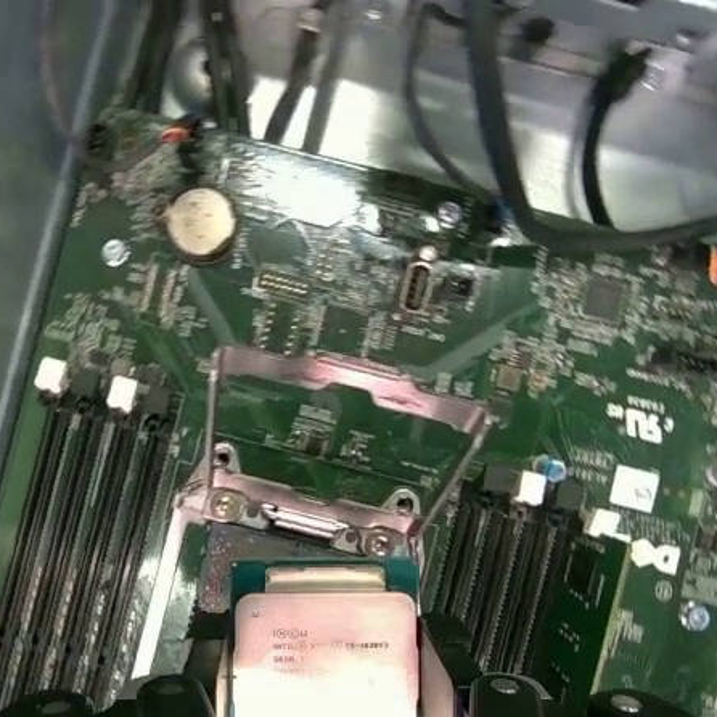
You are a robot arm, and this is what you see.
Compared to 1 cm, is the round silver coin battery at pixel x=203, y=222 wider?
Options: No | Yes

Yes

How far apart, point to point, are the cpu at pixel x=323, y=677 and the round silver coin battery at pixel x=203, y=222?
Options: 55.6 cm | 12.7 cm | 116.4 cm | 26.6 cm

12.7 cm

